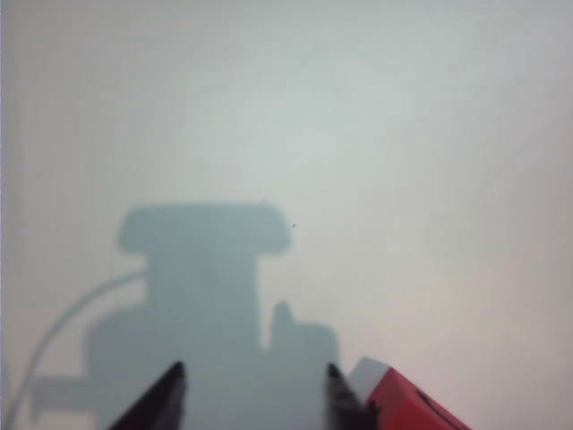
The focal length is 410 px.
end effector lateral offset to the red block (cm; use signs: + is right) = 5.1
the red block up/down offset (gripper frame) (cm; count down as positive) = 5.6
